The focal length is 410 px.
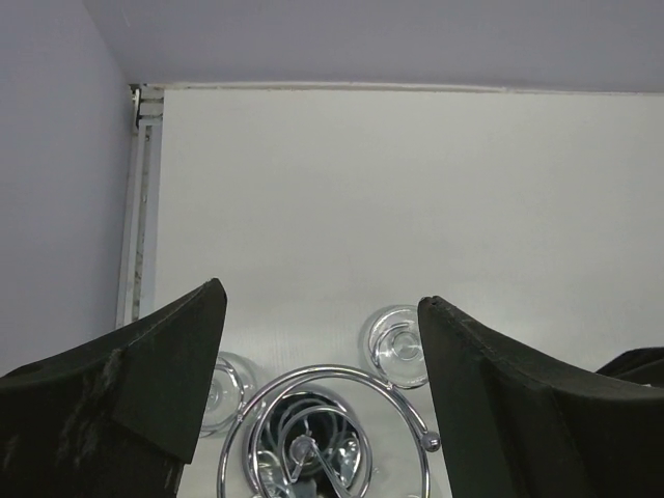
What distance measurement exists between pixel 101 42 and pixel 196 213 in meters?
0.260

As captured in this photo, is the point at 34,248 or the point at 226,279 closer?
the point at 34,248

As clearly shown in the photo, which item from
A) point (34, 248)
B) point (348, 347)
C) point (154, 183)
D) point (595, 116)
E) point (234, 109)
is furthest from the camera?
point (595, 116)

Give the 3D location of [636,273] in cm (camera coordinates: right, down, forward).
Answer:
(46.4, 3.0, 61.7)

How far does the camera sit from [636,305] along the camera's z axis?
600 millimetres

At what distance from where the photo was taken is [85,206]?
481 mm

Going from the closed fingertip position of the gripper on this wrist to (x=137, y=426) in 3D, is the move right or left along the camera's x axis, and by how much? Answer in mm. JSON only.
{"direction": "left", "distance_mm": 35}

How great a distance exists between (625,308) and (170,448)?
27.01 inches

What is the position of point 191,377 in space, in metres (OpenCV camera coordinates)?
(-0.041, 0.035, 0.116)

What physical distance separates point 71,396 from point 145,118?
2.119ft

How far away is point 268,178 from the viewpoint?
23.41 inches

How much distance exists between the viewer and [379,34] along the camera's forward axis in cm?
57.9

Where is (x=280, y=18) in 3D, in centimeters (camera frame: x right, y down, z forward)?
(-7.2, -31.6, 53.9)

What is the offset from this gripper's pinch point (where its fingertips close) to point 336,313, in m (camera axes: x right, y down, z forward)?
(0.009, 0.062, 0.397)

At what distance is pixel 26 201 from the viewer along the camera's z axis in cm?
36.9

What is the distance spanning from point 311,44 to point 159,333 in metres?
0.582

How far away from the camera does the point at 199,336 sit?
0.403ft

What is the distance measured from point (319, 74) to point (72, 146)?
0.370 m

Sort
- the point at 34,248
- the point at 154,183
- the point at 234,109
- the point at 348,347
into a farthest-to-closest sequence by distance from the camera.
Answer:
the point at 234,109 > the point at 154,183 > the point at 348,347 > the point at 34,248

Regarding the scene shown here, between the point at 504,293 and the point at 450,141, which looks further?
the point at 450,141

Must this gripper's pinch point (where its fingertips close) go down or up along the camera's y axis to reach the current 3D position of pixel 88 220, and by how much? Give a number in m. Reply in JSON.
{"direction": "up", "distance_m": 0.059}

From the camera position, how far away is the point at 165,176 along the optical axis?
0.577m

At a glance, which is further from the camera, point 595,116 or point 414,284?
point 595,116

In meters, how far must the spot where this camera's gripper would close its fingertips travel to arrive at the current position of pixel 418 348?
0.163

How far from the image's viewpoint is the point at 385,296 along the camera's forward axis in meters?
0.562

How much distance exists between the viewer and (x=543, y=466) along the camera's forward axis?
0.208 feet

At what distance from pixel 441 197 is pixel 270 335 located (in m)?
0.325
